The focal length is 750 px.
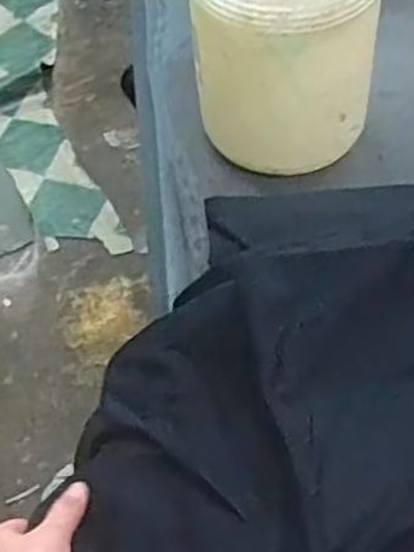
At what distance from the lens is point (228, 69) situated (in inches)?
25.60

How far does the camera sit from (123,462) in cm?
52.6

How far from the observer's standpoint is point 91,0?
7.142 feet

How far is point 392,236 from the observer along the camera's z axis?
53.0 cm

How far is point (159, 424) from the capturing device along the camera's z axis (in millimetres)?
536

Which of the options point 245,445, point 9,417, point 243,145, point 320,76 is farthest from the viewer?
point 9,417

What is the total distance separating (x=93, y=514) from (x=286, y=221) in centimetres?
26.2

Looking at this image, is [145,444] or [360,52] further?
[360,52]

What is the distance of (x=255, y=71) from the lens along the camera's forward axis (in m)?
0.639

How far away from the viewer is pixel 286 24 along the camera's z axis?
593 mm

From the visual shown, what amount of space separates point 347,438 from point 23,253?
132.4 cm

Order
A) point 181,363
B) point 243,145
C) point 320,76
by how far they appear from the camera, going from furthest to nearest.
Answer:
1. point 243,145
2. point 320,76
3. point 181,363

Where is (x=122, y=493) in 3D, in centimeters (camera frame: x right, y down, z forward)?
(-5.8, 14.9, 51.1)

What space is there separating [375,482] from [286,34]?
1.132 ft

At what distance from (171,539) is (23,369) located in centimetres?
111.6

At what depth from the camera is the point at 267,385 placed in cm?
50.9

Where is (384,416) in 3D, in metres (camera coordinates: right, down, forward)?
(0.118, 0.093, 0.490)

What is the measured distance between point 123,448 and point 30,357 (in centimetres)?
106.3

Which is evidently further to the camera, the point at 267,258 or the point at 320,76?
the point at 320,76

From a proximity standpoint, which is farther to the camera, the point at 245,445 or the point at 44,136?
the point at 44,136

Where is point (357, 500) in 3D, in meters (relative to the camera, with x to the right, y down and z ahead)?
(0.095, 0.142, 0.463)

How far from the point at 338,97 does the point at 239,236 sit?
6.40 inches

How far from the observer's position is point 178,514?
49.0 cm
